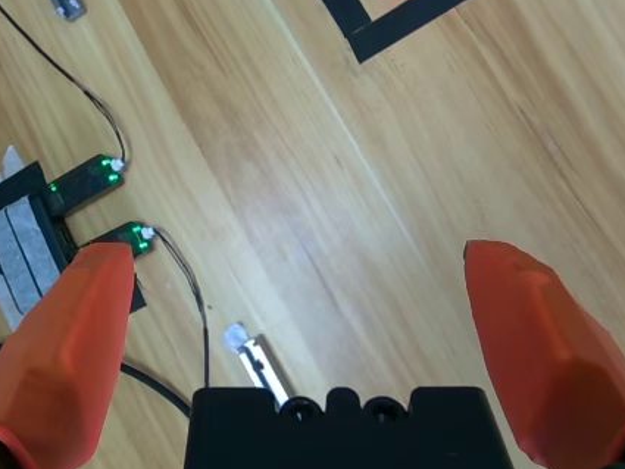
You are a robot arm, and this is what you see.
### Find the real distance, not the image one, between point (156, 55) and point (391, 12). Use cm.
roughly 16.0 centimetres

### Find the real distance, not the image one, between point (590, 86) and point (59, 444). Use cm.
roughly 35.2 centimetres

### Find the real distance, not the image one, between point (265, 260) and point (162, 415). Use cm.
roughly 12.7 centimetres

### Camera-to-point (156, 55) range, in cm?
roughly 39.0 centimetres

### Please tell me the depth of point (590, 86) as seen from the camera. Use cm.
roughly 35.0 centimetres

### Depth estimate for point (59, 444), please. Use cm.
roughly 9.3 centimetres

